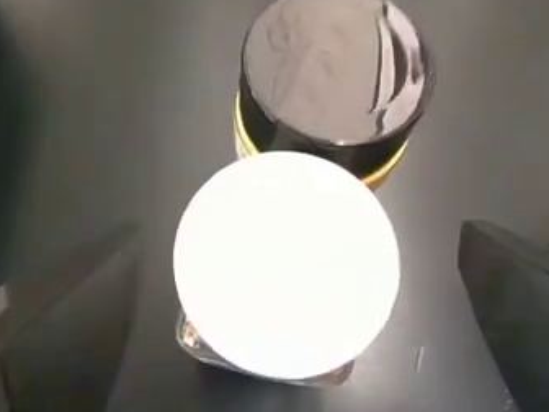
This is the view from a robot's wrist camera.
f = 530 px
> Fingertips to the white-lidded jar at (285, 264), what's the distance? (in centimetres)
1.1
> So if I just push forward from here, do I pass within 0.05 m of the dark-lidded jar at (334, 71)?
yes
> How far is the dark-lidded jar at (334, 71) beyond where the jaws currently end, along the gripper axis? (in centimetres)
1.7
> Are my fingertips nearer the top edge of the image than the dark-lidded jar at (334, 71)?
no
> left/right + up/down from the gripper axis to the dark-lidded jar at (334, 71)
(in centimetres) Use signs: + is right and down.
(0.7, -3.2)
